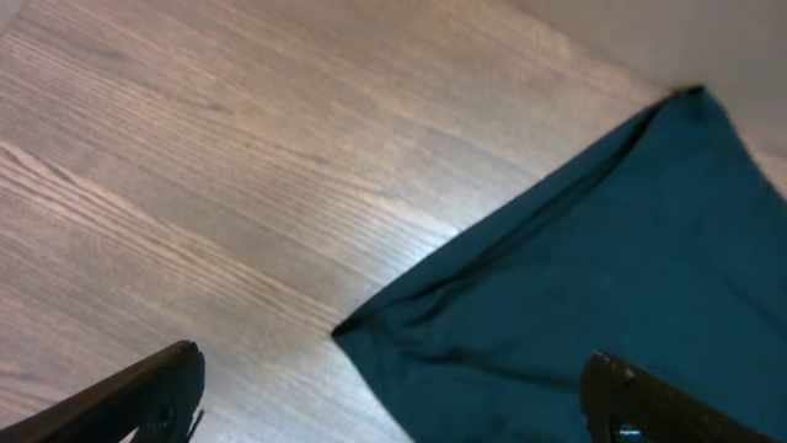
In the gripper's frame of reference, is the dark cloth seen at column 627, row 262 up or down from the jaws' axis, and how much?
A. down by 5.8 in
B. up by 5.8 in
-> A
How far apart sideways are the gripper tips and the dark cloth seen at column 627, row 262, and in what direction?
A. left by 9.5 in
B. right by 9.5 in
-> B
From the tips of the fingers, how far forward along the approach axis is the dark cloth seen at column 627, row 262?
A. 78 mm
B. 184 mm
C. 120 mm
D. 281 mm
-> D
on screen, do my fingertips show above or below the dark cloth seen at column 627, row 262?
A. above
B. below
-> B
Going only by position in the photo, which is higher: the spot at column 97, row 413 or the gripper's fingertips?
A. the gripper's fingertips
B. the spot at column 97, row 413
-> A
